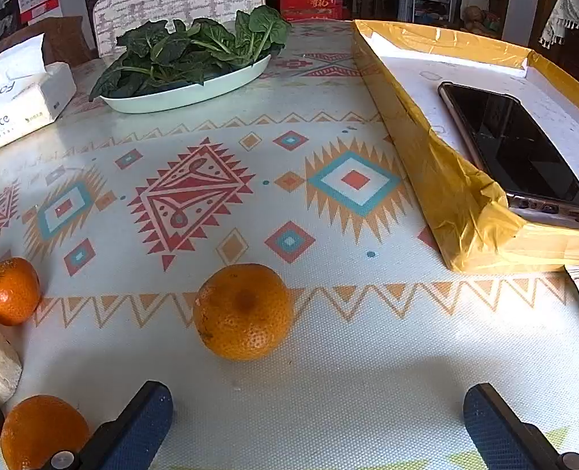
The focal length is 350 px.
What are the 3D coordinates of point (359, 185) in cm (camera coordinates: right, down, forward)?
(3.7, -2.7, 18.3)

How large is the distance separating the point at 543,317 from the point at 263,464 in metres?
0.128

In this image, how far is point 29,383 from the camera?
0.113m

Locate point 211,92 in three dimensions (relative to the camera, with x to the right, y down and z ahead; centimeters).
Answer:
(-6.5, -11.9, 26.8)

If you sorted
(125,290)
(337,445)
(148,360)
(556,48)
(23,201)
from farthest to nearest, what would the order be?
(556,48), (23,201), (125,290), (148,360), (337,445)

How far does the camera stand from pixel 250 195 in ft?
0.598

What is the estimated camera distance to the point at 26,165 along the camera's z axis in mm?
252

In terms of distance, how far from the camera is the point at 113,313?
0.448ft

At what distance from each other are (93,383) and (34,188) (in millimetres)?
188

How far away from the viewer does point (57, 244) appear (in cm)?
17.1

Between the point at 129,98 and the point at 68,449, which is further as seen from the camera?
the point at 129,98

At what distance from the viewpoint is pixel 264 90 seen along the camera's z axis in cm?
28.3

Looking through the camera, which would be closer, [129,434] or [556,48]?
[129,434]

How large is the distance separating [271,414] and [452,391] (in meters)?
0.064

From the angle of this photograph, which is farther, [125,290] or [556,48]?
[556,48]

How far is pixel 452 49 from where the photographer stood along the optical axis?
32.7cm

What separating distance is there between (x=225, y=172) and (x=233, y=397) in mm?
129

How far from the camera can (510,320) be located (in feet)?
0.396

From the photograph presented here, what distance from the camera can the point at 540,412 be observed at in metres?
0.092

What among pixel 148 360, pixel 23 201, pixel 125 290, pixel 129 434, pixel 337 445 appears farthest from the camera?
pixel 23 201

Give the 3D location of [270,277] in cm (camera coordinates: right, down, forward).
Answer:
(-0.6, 1.3, 11.1)

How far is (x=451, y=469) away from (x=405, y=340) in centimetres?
5.0

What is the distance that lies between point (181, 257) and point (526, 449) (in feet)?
0.491
